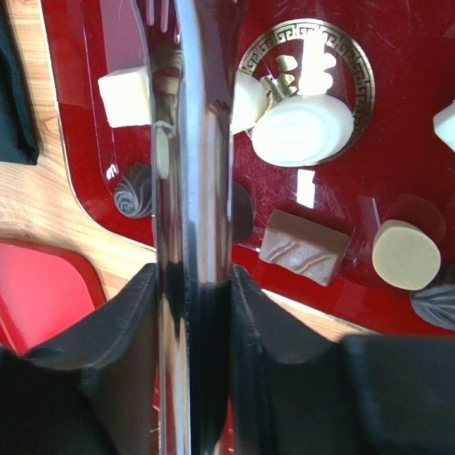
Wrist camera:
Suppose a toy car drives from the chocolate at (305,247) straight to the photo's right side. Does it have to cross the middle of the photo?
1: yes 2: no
2: no
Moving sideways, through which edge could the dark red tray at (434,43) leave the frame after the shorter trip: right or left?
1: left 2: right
2: right
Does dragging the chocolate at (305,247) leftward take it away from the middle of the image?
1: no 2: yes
1: no
